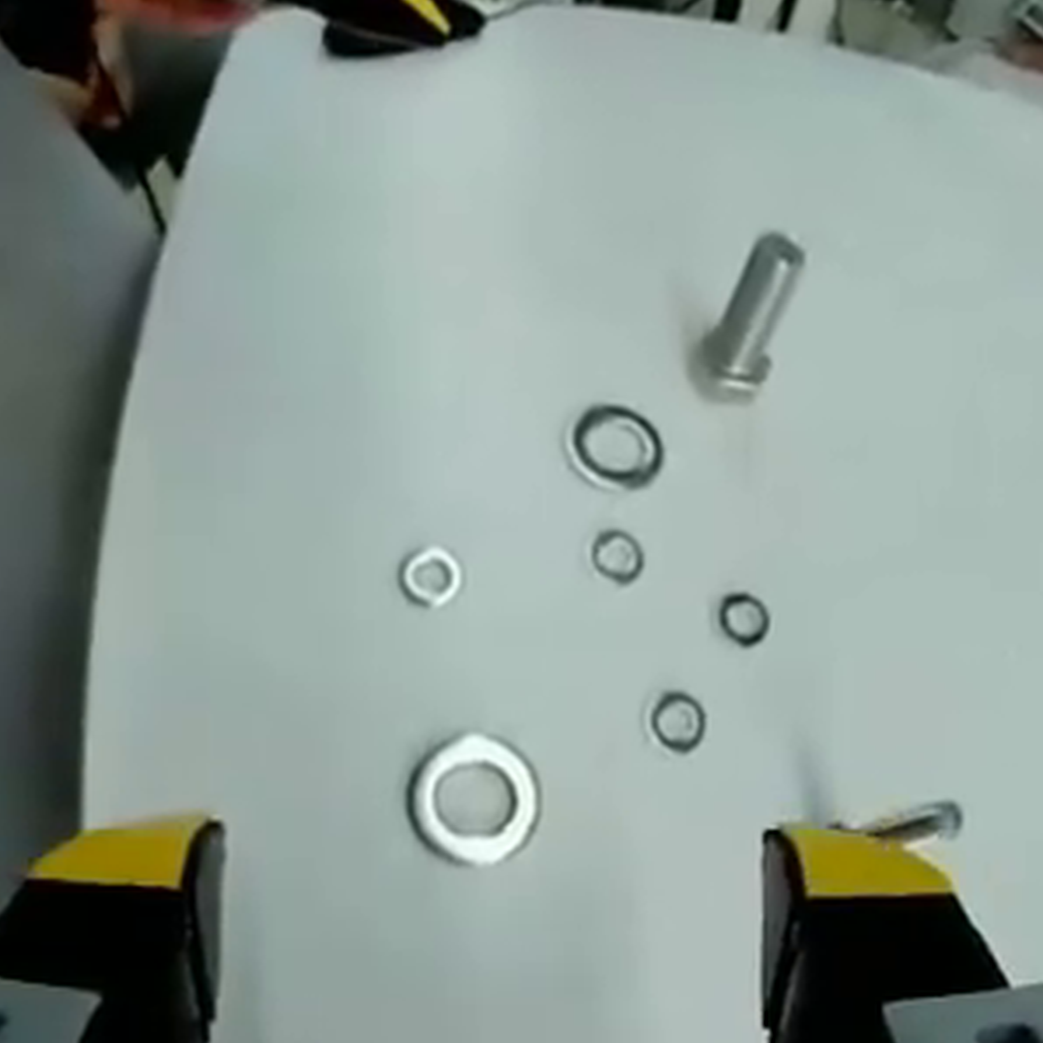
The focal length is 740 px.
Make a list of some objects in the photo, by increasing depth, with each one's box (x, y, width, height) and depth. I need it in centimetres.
silver metal bolt: [858, 802, 104, 42]; 13.7 cm
metal washer: [410, 732, 129, 136]; 18.6 cm
silver metal bolt: [648, 690, 59, 62]; 20.7 cm
silver metal bolt: [588, 528, 56, 56]; 23.5 cm
metal washer: [567, 402, 98, 88]; 25.3 cm
silver metal bolt: [700, 234, 105, 162]; 25.7 cm

